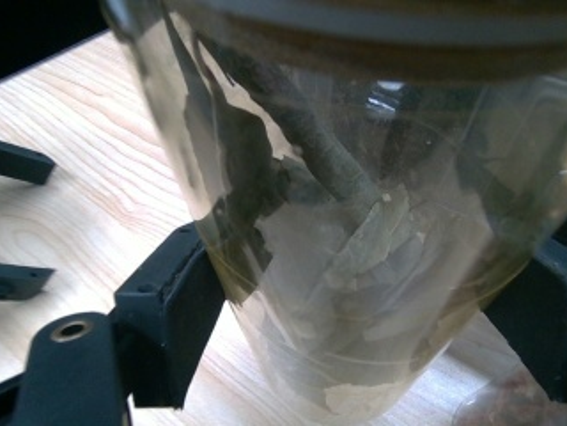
### Along the viewing direction, how far away is the spot at pixel (108, 102) in inches? No need to be exact. Don't use digits.
fourteen inches

### Figure out whether the spot at pixel (48, 187) or the spot at pixel (107, 105) is nearer the camera.
the spot at pixel (48, 187)

### What's the camera's distance to the spot at pixel (133, 217) in inches? No need to be exact. Don't use digits.
eleven inches

### Of the spot at pixel (84, 210) and the spot at pixel (29, 110), which is a longer way from the camera?
the spot at pixel (29, 110)

### Less than 20 inches from the camera: is that where the spot at pixel (176, 194) is? (yes/no)
yes

### Determine the distance from the spot at pixel (107, 105) to the spot at pixel (133, 217). Measure in inches. No need to be exact. Don't use digits.
five inches

### Distance between the spot at pixel (108, 102) and the spot at pixel (48, 187) please
Measure in inches. No need to be exact. Don't use digits.
four inches

